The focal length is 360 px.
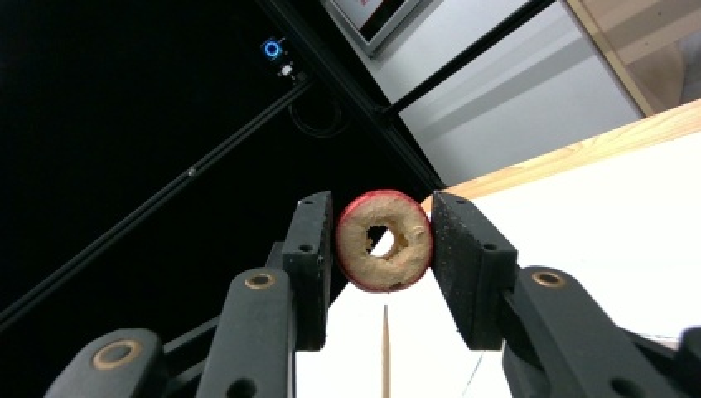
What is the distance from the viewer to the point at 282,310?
0.060 m

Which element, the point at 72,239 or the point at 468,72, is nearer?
the point at 72,239

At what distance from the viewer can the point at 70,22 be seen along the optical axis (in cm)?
108.5

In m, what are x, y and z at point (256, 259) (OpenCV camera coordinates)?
(-0.325, 0.209, 1.243)

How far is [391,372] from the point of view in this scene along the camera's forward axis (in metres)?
0.329

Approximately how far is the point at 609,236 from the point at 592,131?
129.8cm

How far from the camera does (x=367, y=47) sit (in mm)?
1633

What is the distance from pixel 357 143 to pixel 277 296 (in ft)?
4.867

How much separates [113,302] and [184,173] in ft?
1.412

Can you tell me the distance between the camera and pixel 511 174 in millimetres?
499

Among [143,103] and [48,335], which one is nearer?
[48,335]

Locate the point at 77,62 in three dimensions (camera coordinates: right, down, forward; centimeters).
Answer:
(-82.3, -41.2, 107.6)

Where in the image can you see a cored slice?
(383, 241)

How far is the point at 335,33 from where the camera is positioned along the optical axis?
1.480m

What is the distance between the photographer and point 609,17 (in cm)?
115.0

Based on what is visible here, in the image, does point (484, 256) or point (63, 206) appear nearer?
point (484, 256)

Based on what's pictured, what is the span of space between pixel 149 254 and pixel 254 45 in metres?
0.840

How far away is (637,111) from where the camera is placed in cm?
121.8
